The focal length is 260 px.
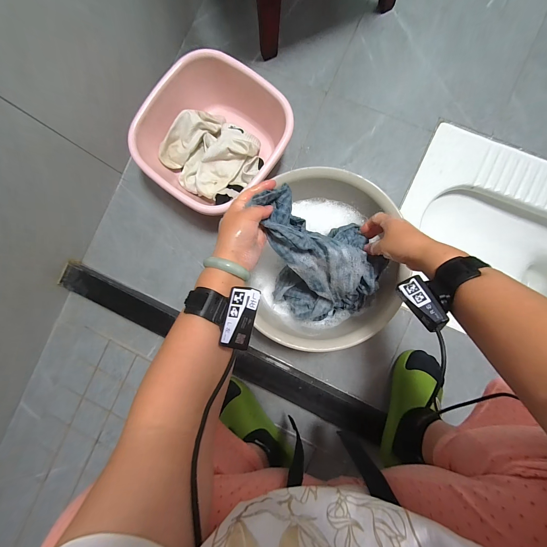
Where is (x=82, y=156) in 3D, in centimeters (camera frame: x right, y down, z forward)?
(-41.3, -25.4, 55.2)

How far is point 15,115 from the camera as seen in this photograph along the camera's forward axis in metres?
0.420

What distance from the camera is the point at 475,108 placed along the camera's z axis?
59.3 centimetres

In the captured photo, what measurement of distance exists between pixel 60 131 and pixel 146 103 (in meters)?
0.174

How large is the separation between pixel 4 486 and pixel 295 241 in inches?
36.29

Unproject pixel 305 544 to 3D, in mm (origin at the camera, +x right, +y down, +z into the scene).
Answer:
(22, 185, 174)

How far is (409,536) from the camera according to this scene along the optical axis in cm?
18.4

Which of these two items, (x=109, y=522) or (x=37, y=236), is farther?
(x=37, y=236)

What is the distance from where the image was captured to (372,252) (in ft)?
1.386

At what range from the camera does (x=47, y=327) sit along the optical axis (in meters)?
0.631

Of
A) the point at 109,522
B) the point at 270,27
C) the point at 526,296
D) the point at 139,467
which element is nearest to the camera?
the point at 109,522

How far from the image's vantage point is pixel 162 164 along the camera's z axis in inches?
24.05

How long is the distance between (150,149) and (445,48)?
73.8 centimetres

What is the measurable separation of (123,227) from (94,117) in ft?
0.789

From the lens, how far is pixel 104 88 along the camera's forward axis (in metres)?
0.547

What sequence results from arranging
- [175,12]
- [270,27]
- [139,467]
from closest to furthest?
[139,467] → [270,27] → [175,12]

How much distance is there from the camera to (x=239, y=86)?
56.6 centimetres

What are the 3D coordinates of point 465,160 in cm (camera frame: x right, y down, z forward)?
(44.5, -26.2, 59.2)

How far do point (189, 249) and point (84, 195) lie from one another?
260 mm

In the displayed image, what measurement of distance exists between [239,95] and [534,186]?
0.706 meters

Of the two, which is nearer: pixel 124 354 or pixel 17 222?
pixel 17 222

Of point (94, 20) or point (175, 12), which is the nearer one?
point (94, 20)

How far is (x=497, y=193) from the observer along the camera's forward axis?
0.589 m
